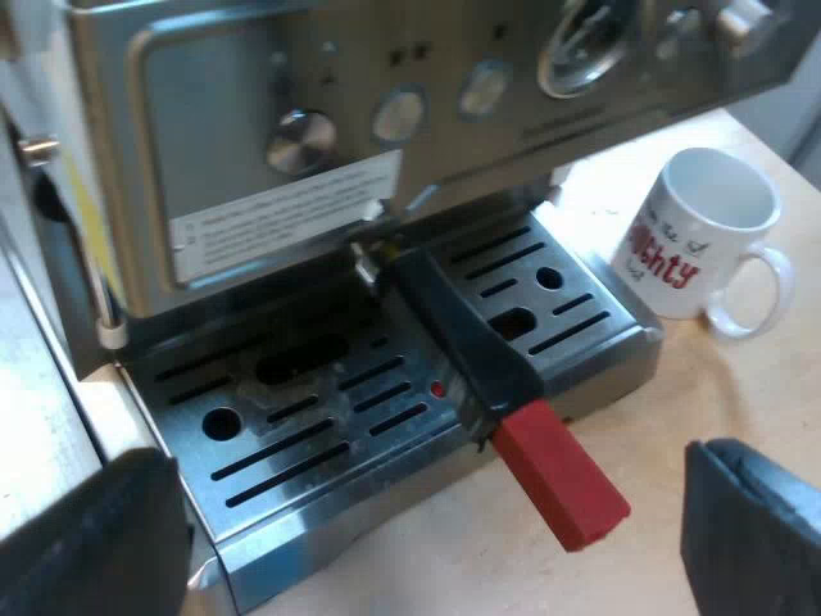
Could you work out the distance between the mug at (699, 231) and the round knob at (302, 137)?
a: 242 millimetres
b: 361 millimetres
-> b
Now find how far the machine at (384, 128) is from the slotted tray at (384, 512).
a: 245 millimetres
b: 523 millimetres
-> a
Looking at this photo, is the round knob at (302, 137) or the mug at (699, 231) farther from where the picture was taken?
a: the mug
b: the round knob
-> a
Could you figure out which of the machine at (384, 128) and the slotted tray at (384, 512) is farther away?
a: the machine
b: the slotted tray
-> b
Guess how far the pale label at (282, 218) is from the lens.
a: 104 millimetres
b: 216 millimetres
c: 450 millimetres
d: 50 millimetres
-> b
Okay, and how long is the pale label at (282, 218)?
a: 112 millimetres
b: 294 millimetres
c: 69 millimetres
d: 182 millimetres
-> c
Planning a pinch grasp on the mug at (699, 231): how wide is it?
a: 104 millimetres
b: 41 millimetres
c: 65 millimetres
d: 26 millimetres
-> a
